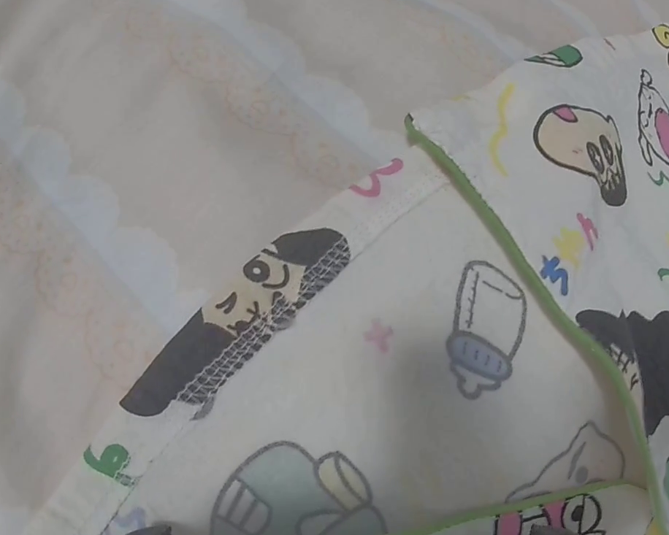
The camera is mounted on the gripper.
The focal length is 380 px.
The spot at 532,237: less than 20 cm from camera? Answer in JSON.

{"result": true}

What's the range from the camera to the spot at 624,106? Give it in cm. Answer in JSON.

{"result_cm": 13.8}

How much further from the lens than the spot at 172,408 is the spot at 395,140? Give it in cm. Answer in JSON.

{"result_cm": 3.1}

Tell me how far into the scene the spot at 168,470 sits, measured from the camera. Give it in cm. Answer in JSON.

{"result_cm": 7.8}

What distance separates the spot at 172,408 from the spot at 532,237? Give it in cm. Answer in JSON.

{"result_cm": 10.8}

What's the camera depth reading for the spot at 411,293? Give it in cm. Answer in JSON.

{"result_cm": 9.7}

